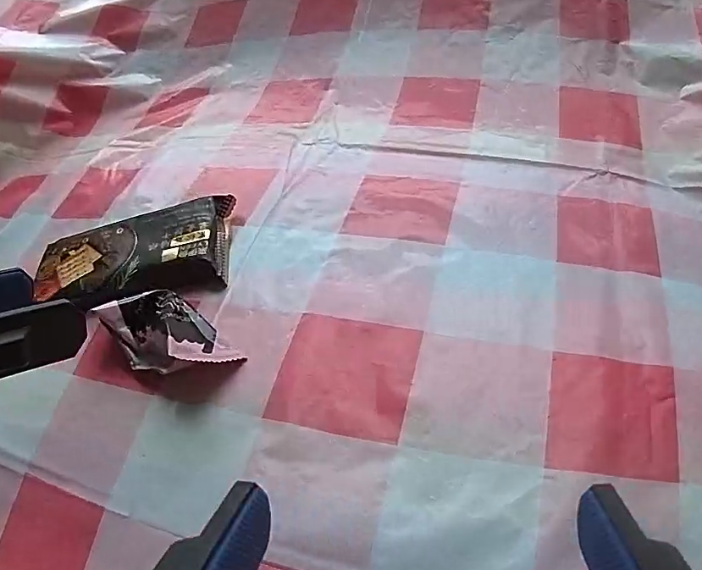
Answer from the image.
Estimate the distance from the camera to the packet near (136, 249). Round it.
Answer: 27 centimetres
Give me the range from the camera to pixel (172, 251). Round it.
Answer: 26 centimetres
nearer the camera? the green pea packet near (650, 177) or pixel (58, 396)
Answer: I don't see any green pea packet in this image.
